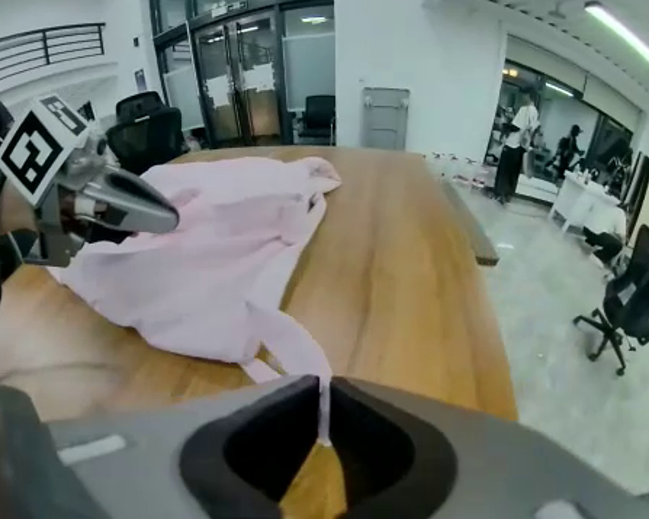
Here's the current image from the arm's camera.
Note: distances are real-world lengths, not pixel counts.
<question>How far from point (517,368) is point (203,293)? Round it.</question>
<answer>173 cm</answer>
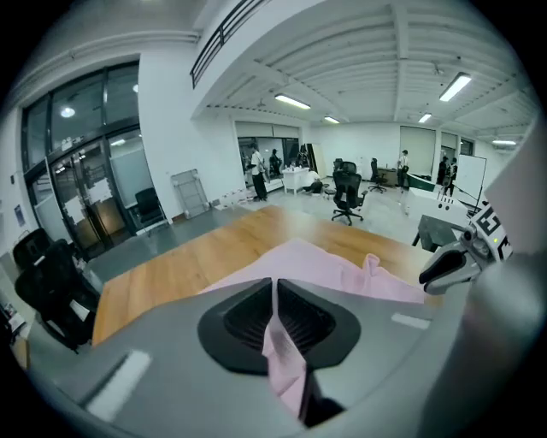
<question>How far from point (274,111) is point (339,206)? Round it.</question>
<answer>389 cm</answer>
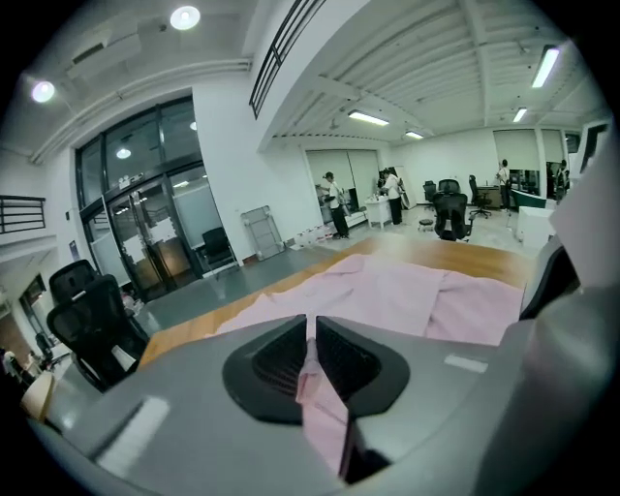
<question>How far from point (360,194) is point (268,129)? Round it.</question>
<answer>365 cm</answer>
